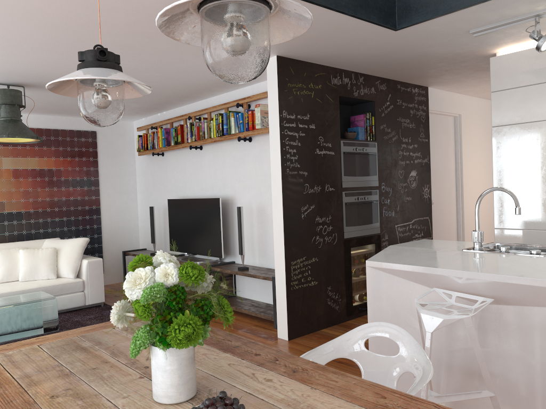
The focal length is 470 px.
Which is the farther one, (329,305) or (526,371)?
(329,305)

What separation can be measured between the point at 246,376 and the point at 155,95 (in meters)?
4.57

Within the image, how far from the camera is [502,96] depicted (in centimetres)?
417

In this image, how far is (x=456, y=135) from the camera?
6320mm

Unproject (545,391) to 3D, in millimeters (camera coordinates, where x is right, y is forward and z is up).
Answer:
(1331, 2312, -914)

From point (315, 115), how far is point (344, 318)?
6.56 ft

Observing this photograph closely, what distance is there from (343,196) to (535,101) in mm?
1838

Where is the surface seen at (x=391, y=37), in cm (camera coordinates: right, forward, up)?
(94, 373, 132)

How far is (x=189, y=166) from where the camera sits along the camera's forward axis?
628cm

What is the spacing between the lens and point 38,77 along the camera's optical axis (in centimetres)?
452

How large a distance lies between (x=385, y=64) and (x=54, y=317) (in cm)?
409

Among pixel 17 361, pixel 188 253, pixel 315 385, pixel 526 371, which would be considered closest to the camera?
pixel 315 385

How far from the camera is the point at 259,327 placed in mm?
4614

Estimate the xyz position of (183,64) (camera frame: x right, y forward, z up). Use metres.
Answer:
(-0.81, 4.28, 1.27)

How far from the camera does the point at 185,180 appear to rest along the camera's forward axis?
6383 mm

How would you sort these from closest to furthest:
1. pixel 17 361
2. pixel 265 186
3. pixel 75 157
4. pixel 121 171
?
pixel 17 361, pixel 265 186, pixel 75 157, pixel 121 171

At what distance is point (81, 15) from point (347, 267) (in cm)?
316

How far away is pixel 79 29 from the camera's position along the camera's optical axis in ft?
10.7

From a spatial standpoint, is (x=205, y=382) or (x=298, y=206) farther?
(x=298, y=206)

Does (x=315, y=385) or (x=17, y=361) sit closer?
(x=315, y=385)

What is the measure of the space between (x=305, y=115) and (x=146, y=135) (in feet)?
10.6

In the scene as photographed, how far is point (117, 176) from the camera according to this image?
7278 mm

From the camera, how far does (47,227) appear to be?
260 inches
